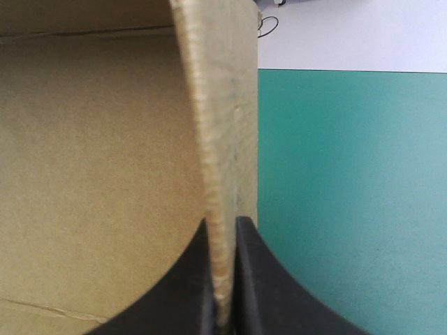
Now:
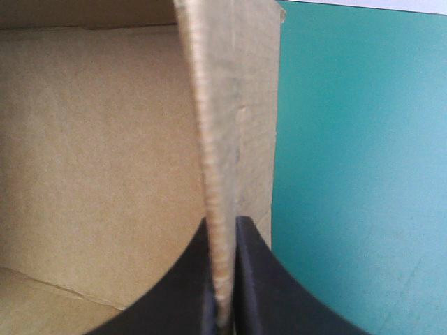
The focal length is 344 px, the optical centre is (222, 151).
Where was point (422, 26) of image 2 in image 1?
[326, 76]
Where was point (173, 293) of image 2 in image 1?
on the gripper
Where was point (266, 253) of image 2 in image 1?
on the gripper
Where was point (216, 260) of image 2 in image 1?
moved
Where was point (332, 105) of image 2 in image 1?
[273, 130]
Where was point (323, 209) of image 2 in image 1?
[269, 194]
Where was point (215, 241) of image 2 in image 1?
moved
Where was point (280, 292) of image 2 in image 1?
on the gripper
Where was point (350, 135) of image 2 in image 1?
[285, 147]
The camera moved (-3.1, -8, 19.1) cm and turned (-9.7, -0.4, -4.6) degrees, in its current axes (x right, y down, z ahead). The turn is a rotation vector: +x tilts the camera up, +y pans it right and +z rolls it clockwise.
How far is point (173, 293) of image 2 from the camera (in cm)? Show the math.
Same point in image 1: it moves with the camera, so can't triangulate
Depth ≈ 7.3 cm
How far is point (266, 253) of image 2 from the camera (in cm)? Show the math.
Same point in image 1: it moves with the camera, so can't triangulate
Depth ≈ 9.3 cm
